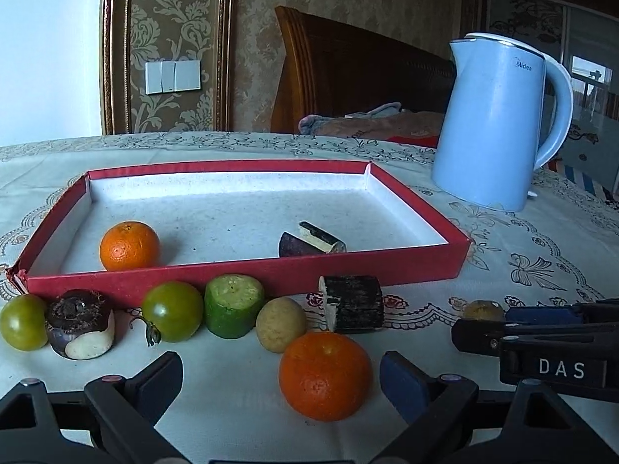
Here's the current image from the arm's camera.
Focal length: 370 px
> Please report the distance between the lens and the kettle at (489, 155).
41.4 centimetres
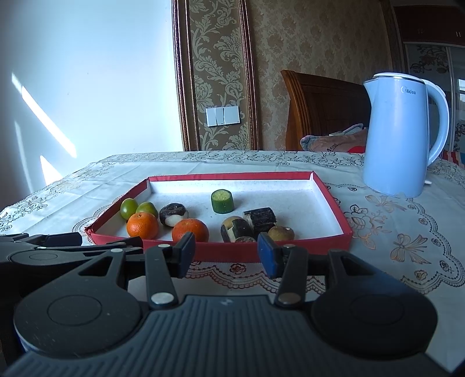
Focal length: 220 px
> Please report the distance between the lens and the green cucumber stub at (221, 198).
31.4 centimetres
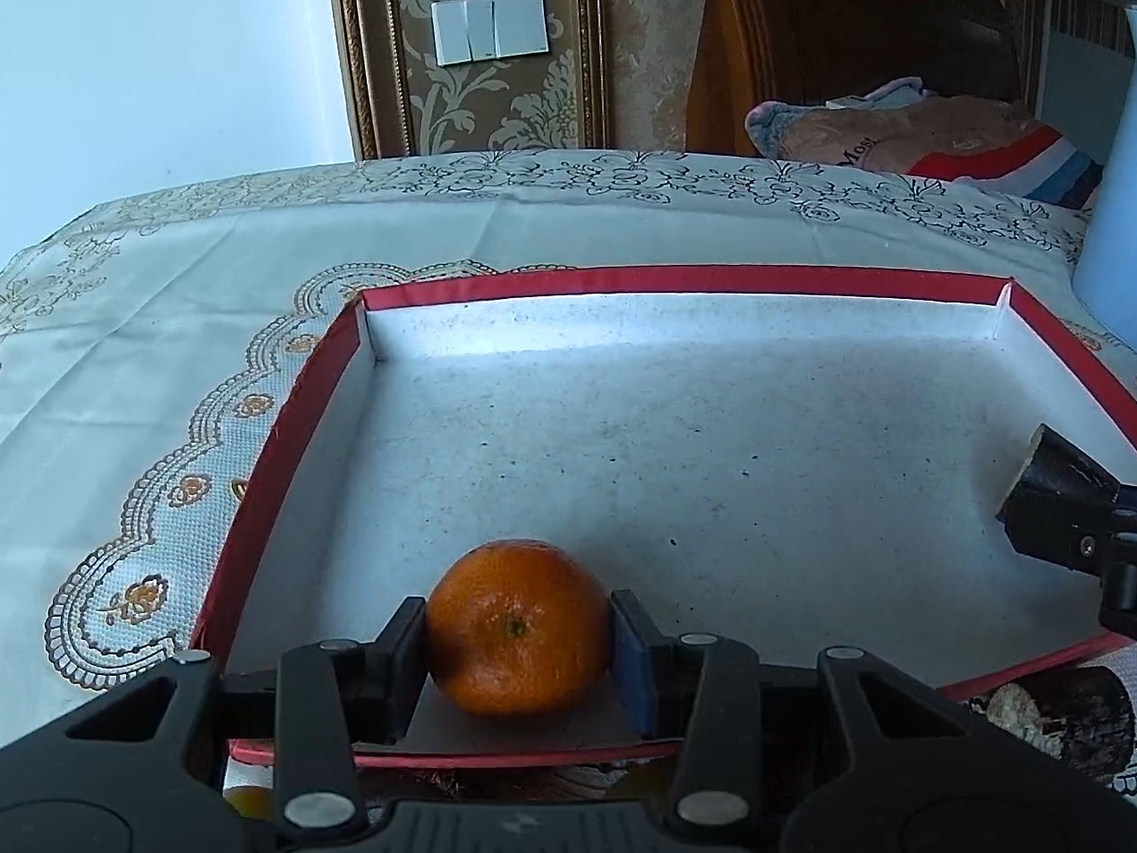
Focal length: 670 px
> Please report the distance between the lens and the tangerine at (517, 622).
13.2 centimetres
